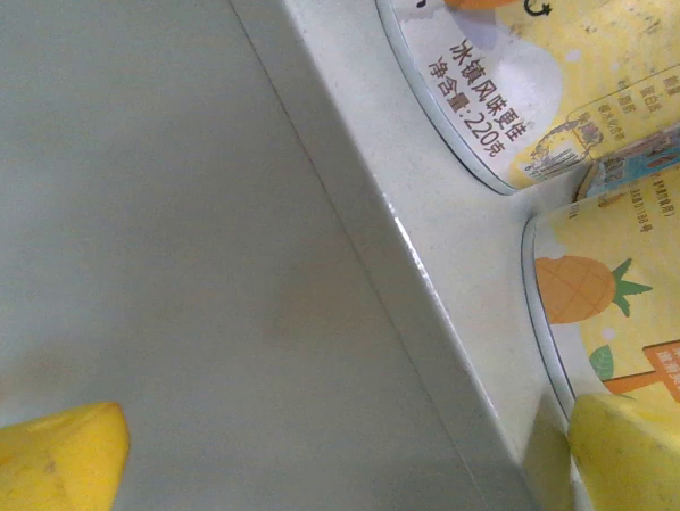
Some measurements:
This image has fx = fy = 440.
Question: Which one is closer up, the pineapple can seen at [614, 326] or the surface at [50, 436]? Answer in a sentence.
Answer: The surface at [50, 436] is nearer.

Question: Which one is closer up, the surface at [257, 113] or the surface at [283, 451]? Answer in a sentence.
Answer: The surface at [257, 113] is nearer.

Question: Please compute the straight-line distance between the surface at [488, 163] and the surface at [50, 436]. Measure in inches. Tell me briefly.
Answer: Around 4.0 inches.

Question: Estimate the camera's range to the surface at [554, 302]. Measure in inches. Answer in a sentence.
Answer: Its depth is about 4.1 inches.

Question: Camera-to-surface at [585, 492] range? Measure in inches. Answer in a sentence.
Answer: That's 3.6 inches.

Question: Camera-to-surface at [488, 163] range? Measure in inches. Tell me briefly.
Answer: Around 4.0 inches.

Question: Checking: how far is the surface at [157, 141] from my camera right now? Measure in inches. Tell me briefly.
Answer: Maybe 3.8 inches.

